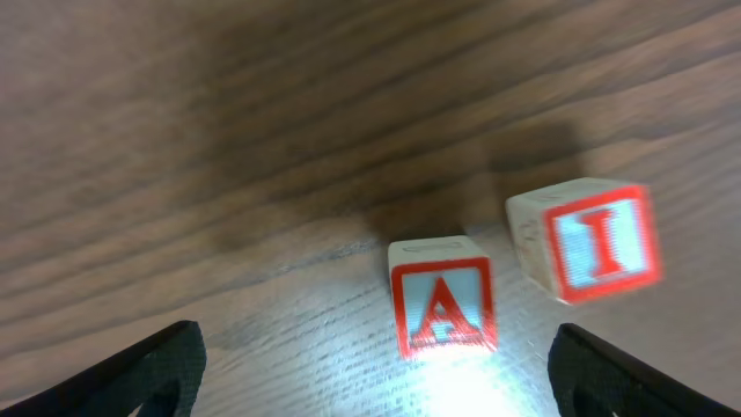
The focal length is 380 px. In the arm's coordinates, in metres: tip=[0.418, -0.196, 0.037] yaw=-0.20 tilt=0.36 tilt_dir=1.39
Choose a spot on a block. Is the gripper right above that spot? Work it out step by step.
Block: at (444, 304)
Spot straight below the gripper: (371, 287)
Offset right in the image ≈ 0.021 m
Offset up in the image ≈ 0.005 m, after correcting for the viewing angle (in raw pixels, the point is below the landing spot)
Image right, in the arm's axes = (cos(yaw), sin(yaw)) = (cos(-0.20), sin(-0.20)) = (0.980, -0.199)
Image up, in the arm's axes = (-sin(yaw), cos(yaw)) = (0.199, 0.980)
Move = offset right × image right + offset up × image up = 0.021 × (0.980, -0.199) + 0.005 × (0.199, 0.980) = (0.022, 0.001) m
Target = tip + move = (0.418, -0.196) + (0.022, 0.001) = (0.440, -0.195) m
Distance to move = √(0.022² + 0.001²) = 0.022 m
Lined up (within 0.02 m)? 0.022 ≥ 0.02, so no
